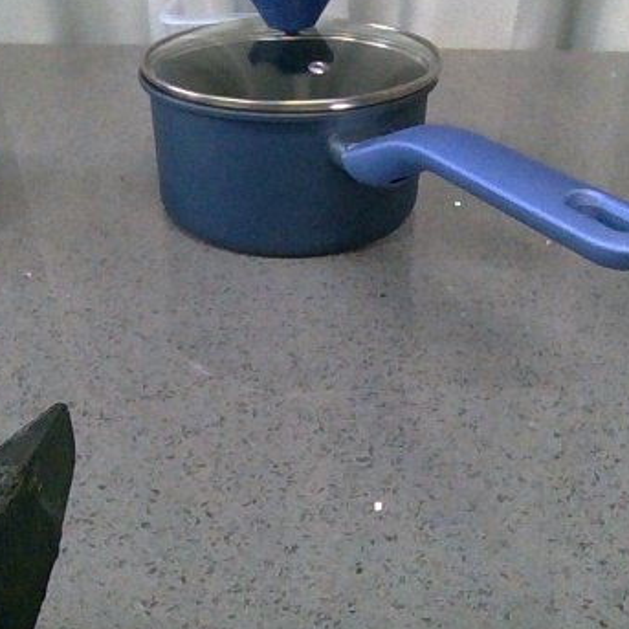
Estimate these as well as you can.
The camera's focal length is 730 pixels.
<question>If a pointer moved straight across the picture from left to right, would it pass the dark navy saucepan at 294,143 before the long blue handle at 587,220?</question>
<answer>yes</answer>
<question>A person facing toward the camera: which side of the dark navy saucepan at 294,143 is the long blue handle at 587,220 on for them, right or left?</question>
<answer>left</answer>
<question>Switching sharp focus from the long blue handle at 587,220 to the dark navy saucepan at 294,143, should the focus distance move farther or nearer?</question>
<answer>farther</answer>
<question>In a depth map from this camera where larger values mean farther, would the dark navy saucepan at 294,143 have a larger value than the long blue handle at 587,220?</question>
<answer>yes</answer>
